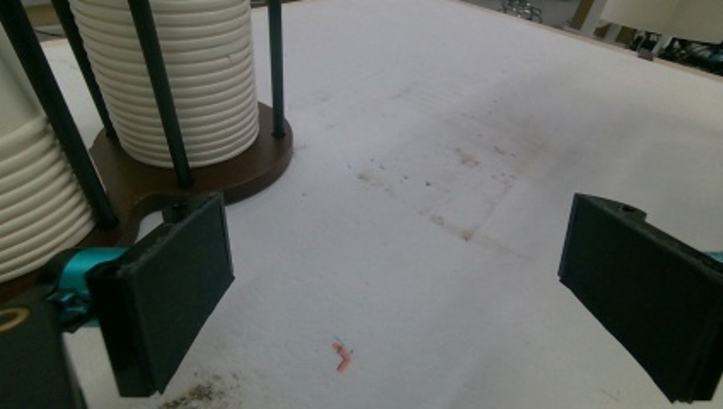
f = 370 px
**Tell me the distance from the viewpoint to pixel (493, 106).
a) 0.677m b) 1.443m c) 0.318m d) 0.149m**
c) 0.318m

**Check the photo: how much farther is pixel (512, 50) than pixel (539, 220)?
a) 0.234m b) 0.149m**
a) 0.234m

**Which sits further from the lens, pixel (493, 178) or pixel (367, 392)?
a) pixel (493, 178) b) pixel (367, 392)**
a) pixel (493, 178)

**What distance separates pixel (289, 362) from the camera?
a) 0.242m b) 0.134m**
b) 0.134m

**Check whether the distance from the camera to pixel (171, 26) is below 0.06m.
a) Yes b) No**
b) No

